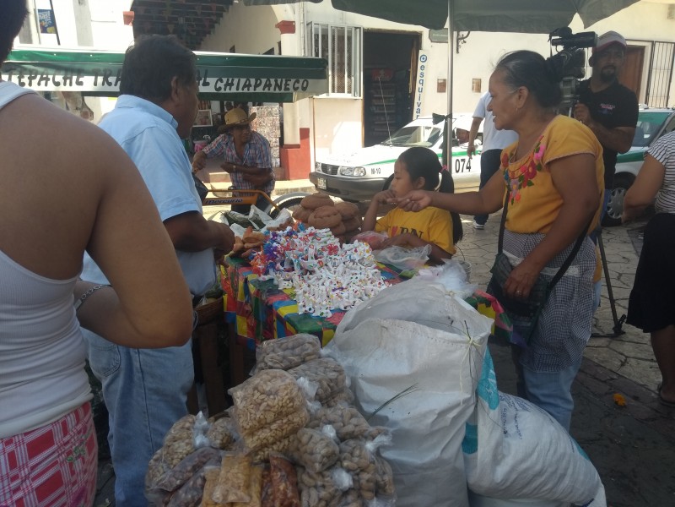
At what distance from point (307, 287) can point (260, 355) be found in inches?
33.1

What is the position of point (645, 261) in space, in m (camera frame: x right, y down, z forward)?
(1.82, 0.05, 2.86)

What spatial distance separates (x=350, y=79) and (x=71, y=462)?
1132cm

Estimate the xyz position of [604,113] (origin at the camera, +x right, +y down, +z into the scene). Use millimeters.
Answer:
(2141, -1119, 3883)

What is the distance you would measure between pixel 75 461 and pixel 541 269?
175 cm

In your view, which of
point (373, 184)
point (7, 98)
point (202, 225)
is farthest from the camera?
point (373, 184)

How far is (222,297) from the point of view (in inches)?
114

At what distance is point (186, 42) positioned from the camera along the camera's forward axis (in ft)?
61.8

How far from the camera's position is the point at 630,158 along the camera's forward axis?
7.67 meters

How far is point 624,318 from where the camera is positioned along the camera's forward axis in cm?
407

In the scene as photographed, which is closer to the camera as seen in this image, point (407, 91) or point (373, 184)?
point (373, 184)

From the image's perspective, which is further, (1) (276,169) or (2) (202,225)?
(1) (276,169)

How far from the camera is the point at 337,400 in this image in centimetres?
127

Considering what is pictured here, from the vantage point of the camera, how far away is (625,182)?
7.79 metres

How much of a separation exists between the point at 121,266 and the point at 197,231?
98 centimetres

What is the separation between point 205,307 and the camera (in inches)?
107

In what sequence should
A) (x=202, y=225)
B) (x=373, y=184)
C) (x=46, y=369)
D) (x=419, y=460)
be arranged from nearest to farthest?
(x=46, y=369), (x=419, y=460), (x=202, y=225), (x=373, y=184)

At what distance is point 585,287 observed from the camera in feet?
6.86

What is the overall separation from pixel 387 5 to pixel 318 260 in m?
3.18

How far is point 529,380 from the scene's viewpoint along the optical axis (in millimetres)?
2227

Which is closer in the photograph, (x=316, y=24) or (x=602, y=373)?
(x=602, y=373)

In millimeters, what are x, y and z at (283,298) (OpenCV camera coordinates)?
(-254, 210, 2258)

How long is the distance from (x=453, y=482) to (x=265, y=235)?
2.03 metres
